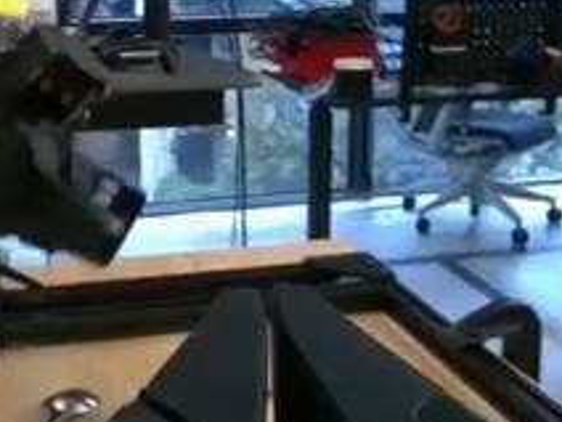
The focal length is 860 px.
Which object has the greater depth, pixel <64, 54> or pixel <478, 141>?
Pixel <478, 141>
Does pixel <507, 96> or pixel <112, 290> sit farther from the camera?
Pixel <507, 96>
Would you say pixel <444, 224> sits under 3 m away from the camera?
No
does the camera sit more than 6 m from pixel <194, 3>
No
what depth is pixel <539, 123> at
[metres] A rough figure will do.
3.6 m
